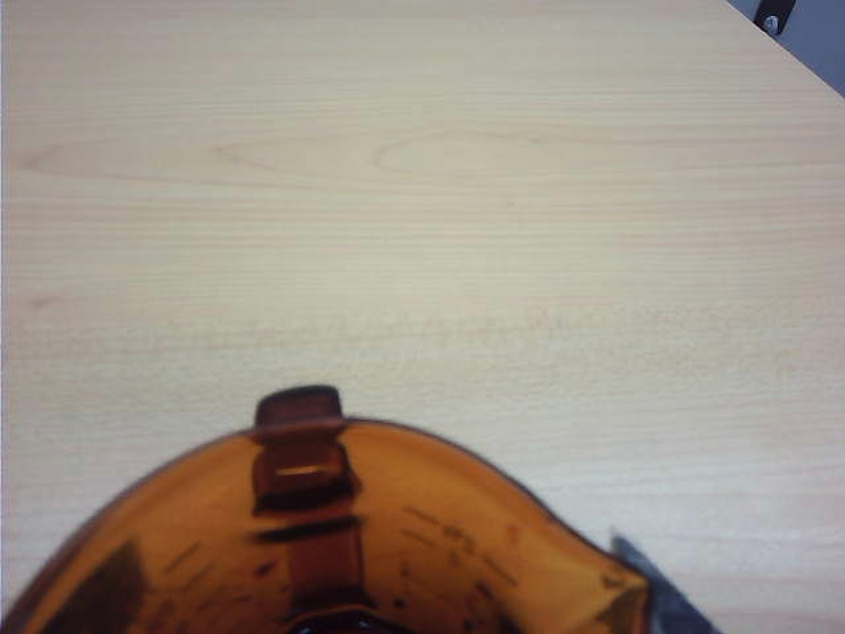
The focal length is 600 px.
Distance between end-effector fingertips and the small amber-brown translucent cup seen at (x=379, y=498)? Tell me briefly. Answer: About 21 millimetres straight-line.
